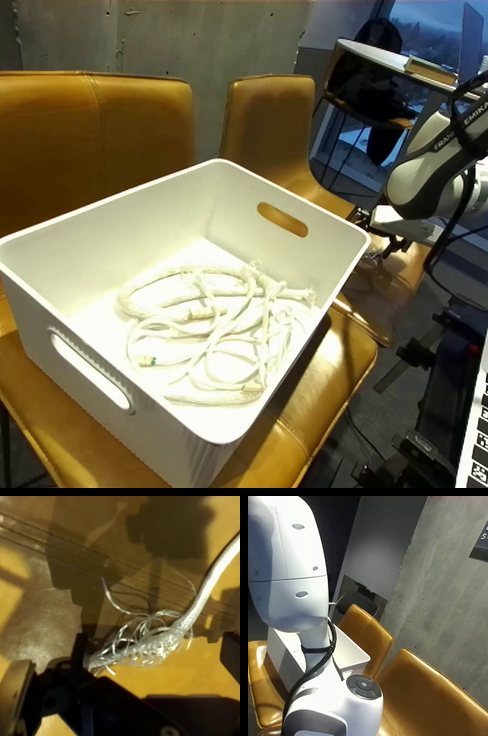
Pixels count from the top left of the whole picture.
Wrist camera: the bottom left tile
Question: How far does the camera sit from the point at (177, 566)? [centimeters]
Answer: 14.2 cm.

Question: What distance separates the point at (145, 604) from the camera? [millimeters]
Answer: 154 mm.

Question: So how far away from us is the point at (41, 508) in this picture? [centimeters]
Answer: 12.3 cm.

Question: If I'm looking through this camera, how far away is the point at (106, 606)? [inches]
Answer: 6.1 in.

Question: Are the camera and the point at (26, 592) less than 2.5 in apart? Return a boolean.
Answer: False

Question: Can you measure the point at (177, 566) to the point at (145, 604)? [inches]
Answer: 1.2 in.

